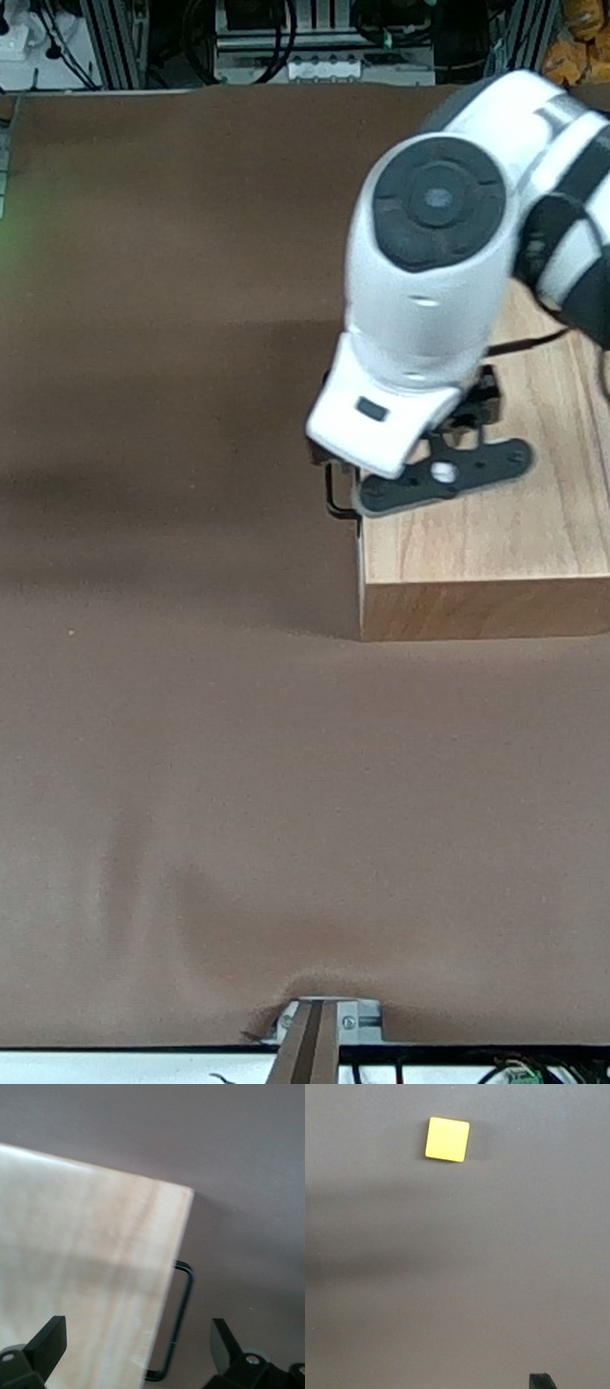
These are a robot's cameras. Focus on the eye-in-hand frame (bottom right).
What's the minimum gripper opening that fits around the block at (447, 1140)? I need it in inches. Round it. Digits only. 2
